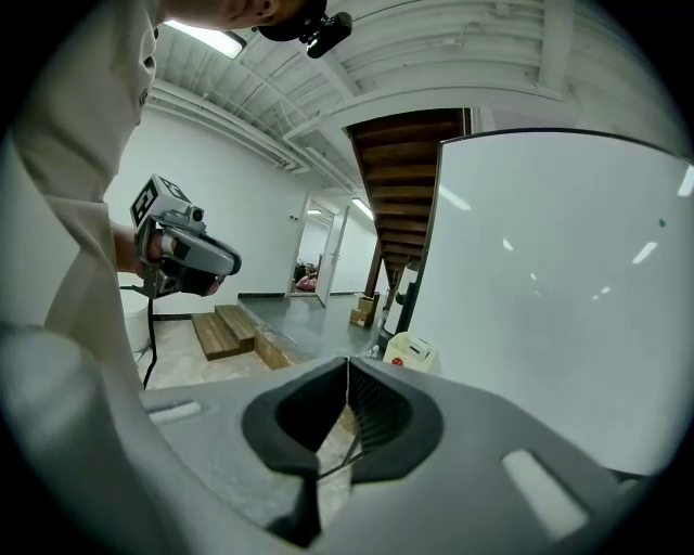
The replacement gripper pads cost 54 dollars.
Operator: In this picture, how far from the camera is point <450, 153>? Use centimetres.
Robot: About 44.9 cm.
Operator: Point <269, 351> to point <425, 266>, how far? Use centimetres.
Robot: About 159.3 cm.
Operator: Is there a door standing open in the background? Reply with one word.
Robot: Yes
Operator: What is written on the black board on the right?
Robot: The board is white, with no visible writing.
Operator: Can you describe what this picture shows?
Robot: A fisheye view over a gripper's black fingers shows a person in a light-coloured top holding a grey device in a white-walled room with a large whiteboard, wooden steps and a wooden staircase overhead.
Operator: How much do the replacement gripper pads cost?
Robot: 54 dollars
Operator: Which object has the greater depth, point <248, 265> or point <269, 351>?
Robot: Point <248, 265>.
